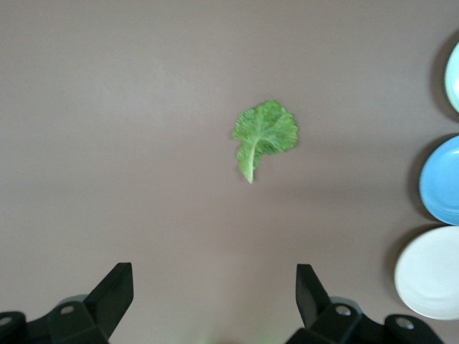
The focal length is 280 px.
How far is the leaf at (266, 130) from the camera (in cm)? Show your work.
Physical size: about 14.0 cm
Endpoints: (237, 156), (288, 112)
Size in the image = sqrt((288 - 237)^2 + (156 - 112)^2) = 67 px
Distance = focal length * physical size / size in the image = 280 * 14.0 / 67 = 58.5 cm
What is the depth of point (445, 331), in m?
0.664
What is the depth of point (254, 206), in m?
0.628
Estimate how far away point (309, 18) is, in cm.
53.9
